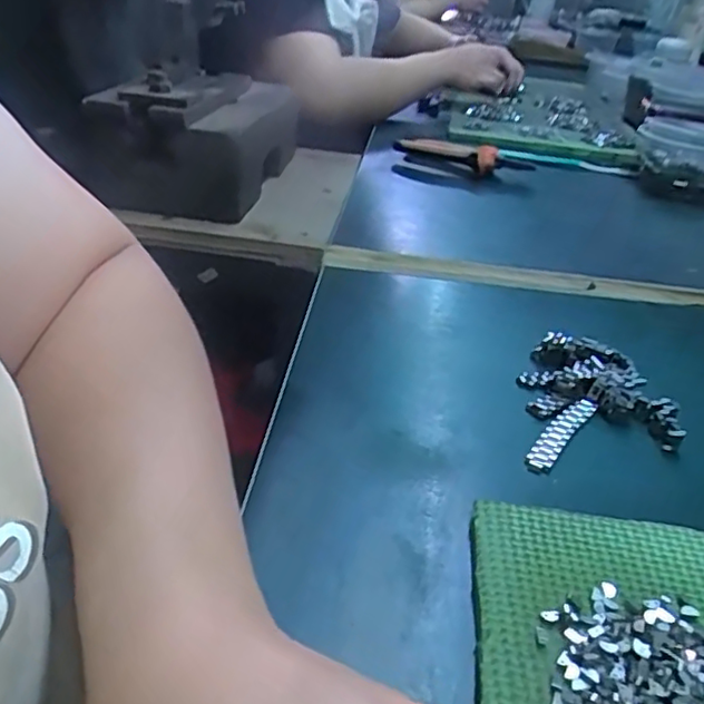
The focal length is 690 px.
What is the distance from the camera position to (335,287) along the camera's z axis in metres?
0.496

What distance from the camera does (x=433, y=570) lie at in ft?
0.901

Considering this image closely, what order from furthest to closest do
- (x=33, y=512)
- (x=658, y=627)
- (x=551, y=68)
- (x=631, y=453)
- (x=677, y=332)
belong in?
(x=551, y=68)
(x=677, y=332)
(x=631, y=453)
(x=658, y=627)
(x=33, y=512)

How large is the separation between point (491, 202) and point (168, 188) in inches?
13.57

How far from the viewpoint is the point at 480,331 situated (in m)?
0.457

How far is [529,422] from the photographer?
37.0 cm

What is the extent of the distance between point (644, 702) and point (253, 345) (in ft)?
1.348

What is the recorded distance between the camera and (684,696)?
0.222m

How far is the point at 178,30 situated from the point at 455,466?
0.514 metres

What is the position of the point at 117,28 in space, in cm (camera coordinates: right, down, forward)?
(-23.4, -32.2, 68.7)

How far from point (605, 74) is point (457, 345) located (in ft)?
4.007

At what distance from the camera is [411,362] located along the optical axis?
0.416 meters

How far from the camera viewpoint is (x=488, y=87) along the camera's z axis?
1.197 metres

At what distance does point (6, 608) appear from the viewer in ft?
0.499

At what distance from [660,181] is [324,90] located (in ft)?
1.757

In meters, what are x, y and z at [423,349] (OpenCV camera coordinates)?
(0.045, -0.002, 0.432)

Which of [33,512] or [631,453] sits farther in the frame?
[631,453]

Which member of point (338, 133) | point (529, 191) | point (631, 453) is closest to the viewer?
point (631, 453)

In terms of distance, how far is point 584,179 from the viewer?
0.870 meters

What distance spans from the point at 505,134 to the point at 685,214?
344 millimetres

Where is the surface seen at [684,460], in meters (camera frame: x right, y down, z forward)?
(0.174, 0.057, 0.361)

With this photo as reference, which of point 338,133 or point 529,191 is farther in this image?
point 338,133
